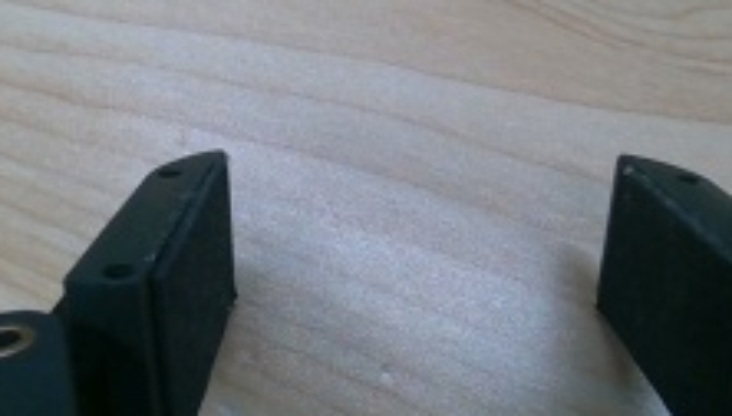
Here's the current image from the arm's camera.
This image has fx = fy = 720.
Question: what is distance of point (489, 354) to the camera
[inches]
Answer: That's 4.1 in.

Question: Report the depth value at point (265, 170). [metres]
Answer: About 0.117 m from the camera.

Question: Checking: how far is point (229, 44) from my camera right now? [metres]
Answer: 0.129 m or so.

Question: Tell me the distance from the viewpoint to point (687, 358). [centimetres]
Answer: Depth: 7.9 cm.

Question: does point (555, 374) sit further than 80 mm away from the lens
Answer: yep

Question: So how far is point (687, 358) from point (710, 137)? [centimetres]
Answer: Best guess: 5.7 cm.

